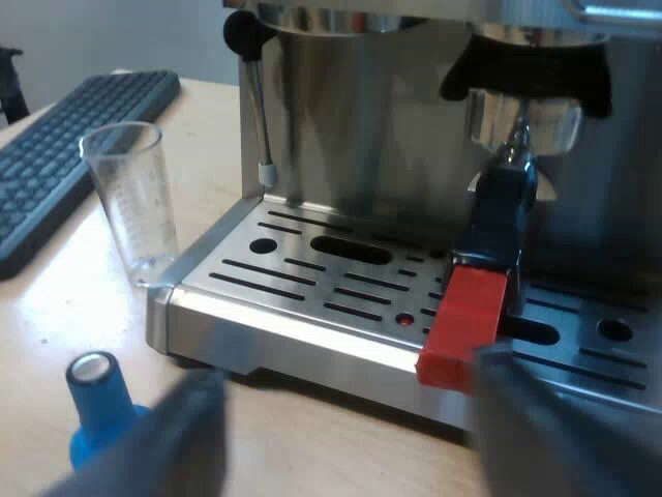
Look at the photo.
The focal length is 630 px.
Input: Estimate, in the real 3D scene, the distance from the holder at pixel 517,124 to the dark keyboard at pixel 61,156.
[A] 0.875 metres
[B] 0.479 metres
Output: [B]
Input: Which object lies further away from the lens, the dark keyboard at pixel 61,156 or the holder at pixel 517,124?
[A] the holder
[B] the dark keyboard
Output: [B]
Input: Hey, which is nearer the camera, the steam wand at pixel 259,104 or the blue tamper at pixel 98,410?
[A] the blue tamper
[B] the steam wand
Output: [A]
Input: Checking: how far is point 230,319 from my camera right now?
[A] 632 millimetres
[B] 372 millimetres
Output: [B]
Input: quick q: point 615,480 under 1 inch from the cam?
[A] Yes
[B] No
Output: [B]
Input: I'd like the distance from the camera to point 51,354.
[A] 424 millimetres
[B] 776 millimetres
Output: [A]
